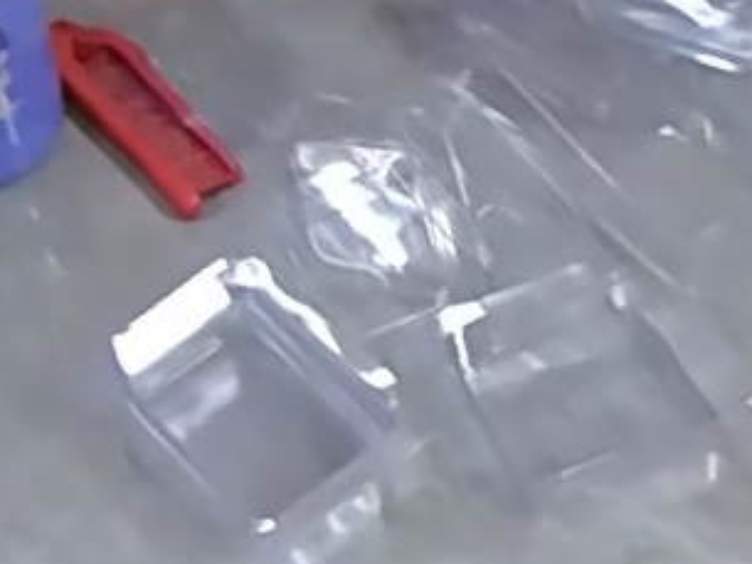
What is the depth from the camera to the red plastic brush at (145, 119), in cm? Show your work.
Edge pixels: (58, 19), (208, 198)
Real size parallel to the image plane: about 8.8 cm
Apparent size = sqrt((208 - 58)^2 + (198 - 19)^2) = 234 px
Focal length: about 1500 px
Depth = focal length * real size / apparent size = 1500 * 8.8 / 234 = 56.4 cm
